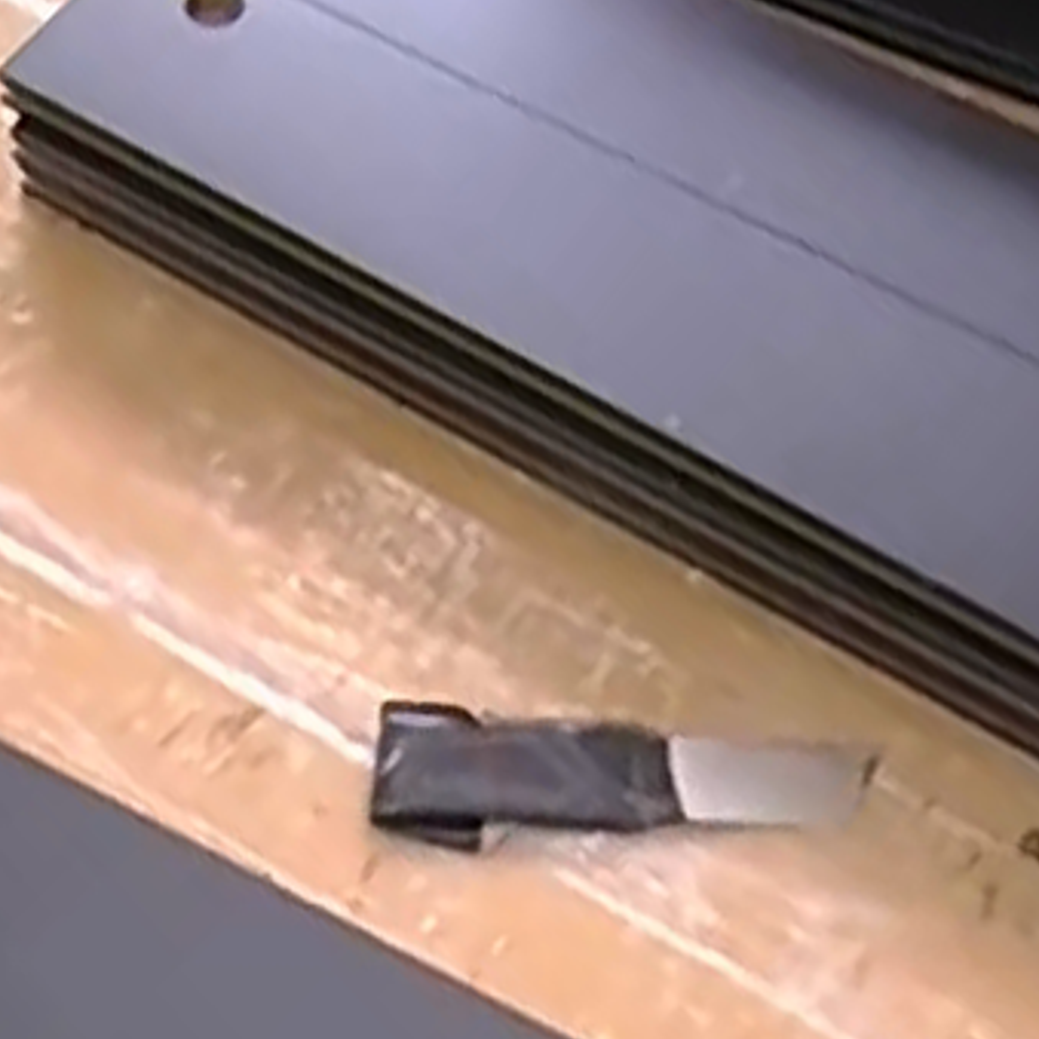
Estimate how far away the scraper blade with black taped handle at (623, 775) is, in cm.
40.6
